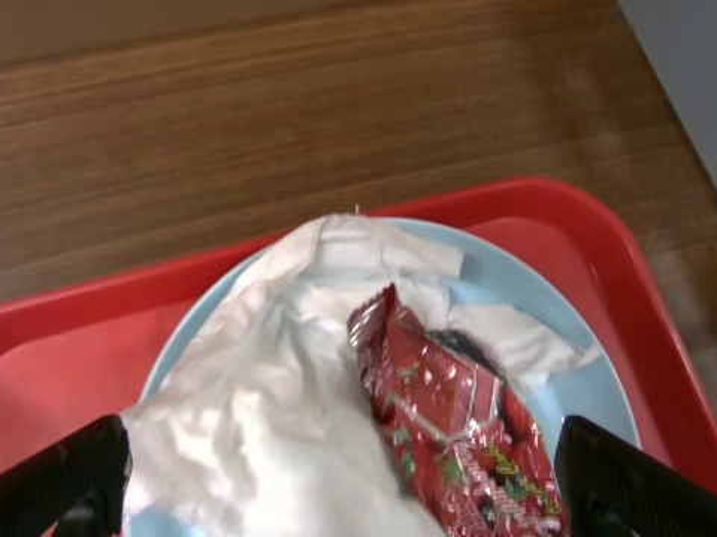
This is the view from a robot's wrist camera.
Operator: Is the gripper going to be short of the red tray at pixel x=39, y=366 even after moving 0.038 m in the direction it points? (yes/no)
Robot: Yes.
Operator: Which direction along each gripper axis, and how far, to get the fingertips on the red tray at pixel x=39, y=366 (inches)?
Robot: Left: 4.7 in / down: 1.8 in / forward: 3.2 in.
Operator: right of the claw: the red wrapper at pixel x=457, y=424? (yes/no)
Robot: Yes.
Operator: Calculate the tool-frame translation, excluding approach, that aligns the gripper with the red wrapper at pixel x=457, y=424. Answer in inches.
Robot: Right: 1.6 in / down: 2.3 in.
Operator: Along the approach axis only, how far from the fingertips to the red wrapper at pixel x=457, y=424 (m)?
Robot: 0.064 m.
